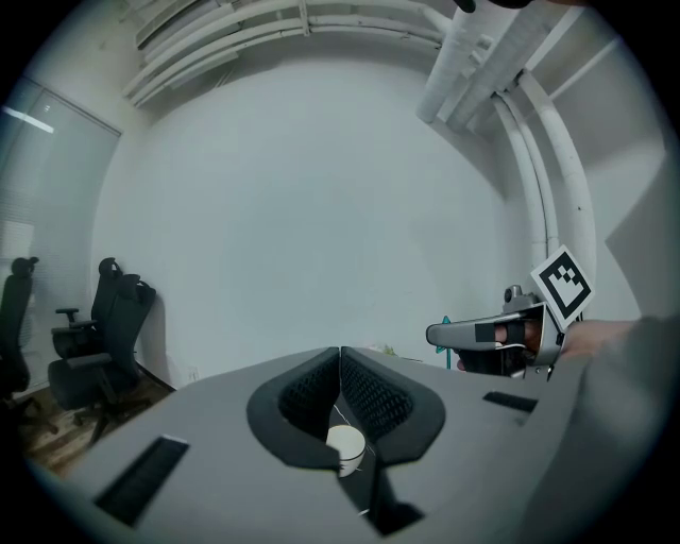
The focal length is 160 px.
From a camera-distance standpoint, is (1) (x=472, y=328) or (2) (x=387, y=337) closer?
(1) (x=472, y=328)

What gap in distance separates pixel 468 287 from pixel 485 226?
37.5cm

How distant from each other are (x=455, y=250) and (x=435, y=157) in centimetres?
54.2

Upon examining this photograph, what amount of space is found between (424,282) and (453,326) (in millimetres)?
646

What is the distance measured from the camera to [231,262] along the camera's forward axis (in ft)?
2.441

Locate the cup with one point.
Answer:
(347,447)

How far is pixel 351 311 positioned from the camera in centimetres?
73.0

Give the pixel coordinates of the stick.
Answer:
(446,322)

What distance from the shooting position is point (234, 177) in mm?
743

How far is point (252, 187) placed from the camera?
29.14 inches

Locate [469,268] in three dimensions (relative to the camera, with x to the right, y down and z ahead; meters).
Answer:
(0.692, -0.012, 0.724)

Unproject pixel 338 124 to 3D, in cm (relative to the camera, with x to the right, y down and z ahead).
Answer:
(-0.7, -83.5, 73.2)

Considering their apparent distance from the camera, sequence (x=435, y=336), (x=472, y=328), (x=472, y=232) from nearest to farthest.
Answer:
(x=472, y=328) < (x=435, y=336) < (x=472, y=232)

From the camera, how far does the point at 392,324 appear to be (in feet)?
2.387

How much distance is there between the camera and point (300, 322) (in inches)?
28.91

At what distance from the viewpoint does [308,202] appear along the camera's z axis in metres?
0.733

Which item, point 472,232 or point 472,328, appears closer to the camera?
point 472,328

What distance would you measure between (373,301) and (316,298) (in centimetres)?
26.6

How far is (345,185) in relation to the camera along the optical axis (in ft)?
2.397
